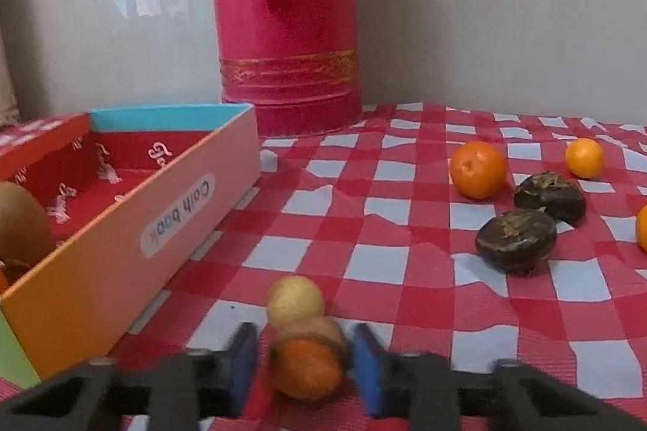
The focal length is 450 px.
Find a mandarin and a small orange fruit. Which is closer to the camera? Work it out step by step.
Mandarin: pixel (479, 170), depth ≈ 27.3 cm
Small orange fruit: pixel (307, 372), depth ≈ 13.9 cm
Depths: 13.9 < 27.3
Closer to the camera: small orange fruit
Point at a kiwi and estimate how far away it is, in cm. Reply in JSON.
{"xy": [9, 216], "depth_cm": 21.4}
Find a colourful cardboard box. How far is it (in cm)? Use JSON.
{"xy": [75, 264], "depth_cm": 15.7}
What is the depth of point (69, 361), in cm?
15.6
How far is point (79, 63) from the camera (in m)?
0.620
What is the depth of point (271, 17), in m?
0.371
